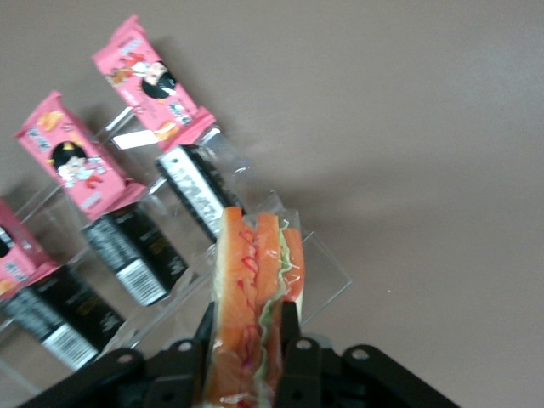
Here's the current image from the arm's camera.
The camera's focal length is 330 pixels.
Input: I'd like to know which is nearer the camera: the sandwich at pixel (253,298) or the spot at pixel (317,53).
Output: the sandwich at pixel (253,298)
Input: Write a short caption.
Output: A gripper reaches a wrapped sandwich next to a rack of pink and black packets.
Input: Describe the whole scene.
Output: A clear plastic rack on a plain grey surface holds pink packets with a cartoon character and black packets with barcodes. In front, a sandwich-like item in clear wrapping sits between the black jaws of a gripper. The right side of the surface is empty.
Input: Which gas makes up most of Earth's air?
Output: Nitrogen
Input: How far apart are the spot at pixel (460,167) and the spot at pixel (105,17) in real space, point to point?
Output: 42.4 cm
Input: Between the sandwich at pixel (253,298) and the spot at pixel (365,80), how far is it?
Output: 30.1 cm
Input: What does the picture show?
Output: A black gripper is at a wrapped sandwich-like item beside pink and black packets in a clear rack on a grey surface.
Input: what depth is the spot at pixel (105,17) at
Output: 34.1 cm
